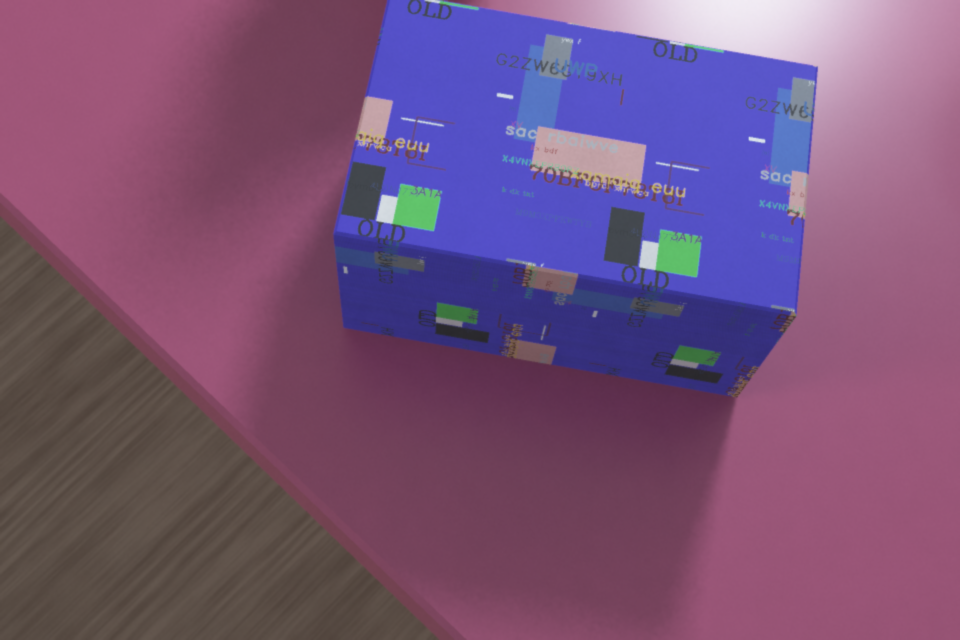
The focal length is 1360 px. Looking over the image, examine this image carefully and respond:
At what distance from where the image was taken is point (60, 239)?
16.54 inches

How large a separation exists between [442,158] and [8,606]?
1017 millimetres

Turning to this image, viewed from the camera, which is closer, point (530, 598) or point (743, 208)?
point (743, 208)

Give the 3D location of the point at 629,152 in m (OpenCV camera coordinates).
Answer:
(0.040, -0.045, 0.364)

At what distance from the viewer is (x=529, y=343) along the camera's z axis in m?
0.40

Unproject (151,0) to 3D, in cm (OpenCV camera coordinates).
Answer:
(-11.0, -10.7, 45.4)

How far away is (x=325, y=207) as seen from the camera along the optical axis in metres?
0.43

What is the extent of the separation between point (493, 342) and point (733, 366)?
0.231 ft

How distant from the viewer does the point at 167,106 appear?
439mm

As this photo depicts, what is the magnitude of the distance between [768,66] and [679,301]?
7.5 cm

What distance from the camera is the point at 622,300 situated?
1.179ft

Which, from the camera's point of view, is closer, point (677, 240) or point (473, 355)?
point (677, 240)

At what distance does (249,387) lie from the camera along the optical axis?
406mm

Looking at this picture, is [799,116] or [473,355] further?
[473,355]

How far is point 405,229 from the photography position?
0.35m

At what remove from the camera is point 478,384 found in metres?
0.41

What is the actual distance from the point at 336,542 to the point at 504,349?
35.46 inches
